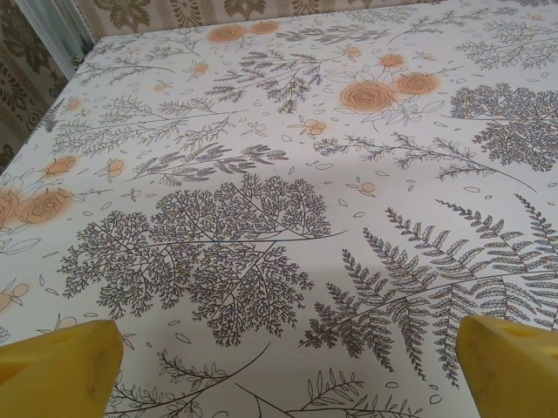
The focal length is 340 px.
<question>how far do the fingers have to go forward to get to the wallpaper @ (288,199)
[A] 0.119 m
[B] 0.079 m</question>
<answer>A</answer>
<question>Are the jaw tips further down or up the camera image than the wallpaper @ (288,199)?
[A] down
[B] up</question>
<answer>A</answer>
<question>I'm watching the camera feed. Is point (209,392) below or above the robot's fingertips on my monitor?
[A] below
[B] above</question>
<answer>A</answer>
